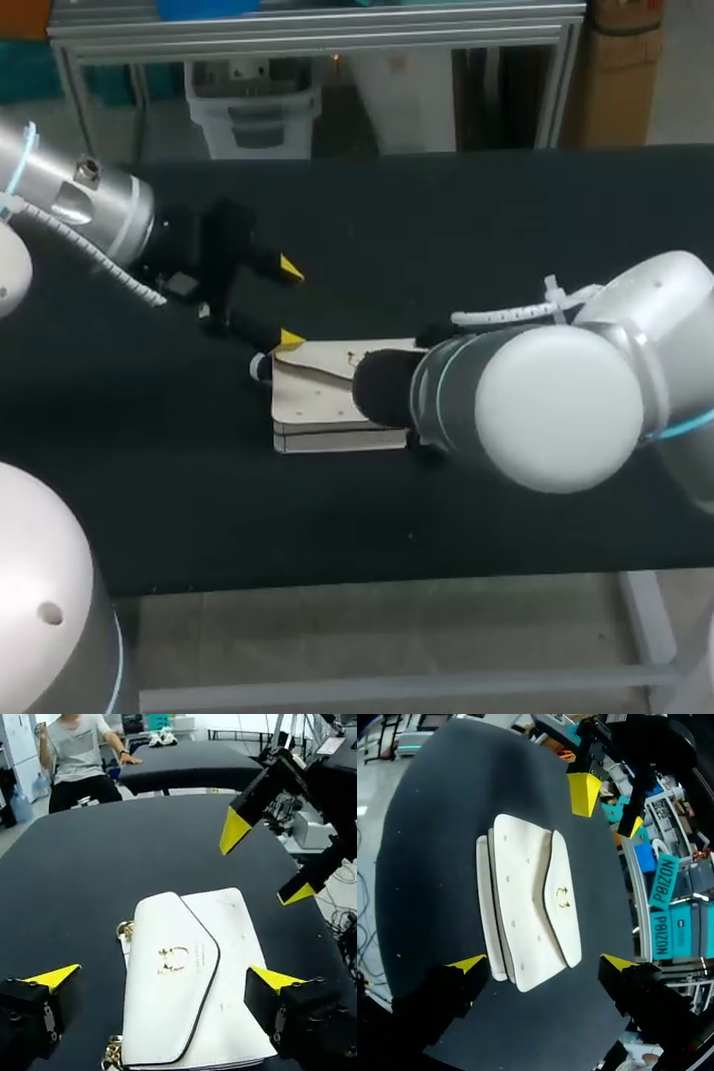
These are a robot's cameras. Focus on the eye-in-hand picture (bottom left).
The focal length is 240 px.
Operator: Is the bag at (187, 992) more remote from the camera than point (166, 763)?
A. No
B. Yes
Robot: A. No
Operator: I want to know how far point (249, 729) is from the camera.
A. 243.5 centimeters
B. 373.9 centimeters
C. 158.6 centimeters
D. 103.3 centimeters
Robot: B. 373.9 centimeters
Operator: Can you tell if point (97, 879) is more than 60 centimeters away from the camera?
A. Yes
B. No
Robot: B. No
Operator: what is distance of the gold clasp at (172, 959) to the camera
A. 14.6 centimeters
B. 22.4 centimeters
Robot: B. 22.4 centimeters
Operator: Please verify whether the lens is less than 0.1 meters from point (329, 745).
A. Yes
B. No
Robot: B. No
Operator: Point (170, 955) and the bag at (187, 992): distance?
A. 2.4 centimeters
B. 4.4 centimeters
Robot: B. 4.4 centimeters
